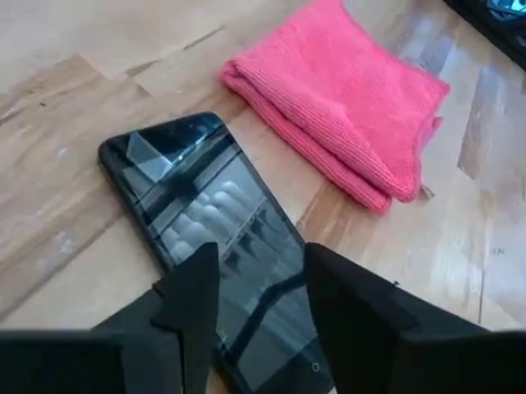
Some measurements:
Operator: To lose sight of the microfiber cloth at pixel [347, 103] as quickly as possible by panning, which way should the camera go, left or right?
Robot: Left.
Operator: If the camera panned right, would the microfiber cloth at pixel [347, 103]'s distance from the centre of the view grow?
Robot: No.
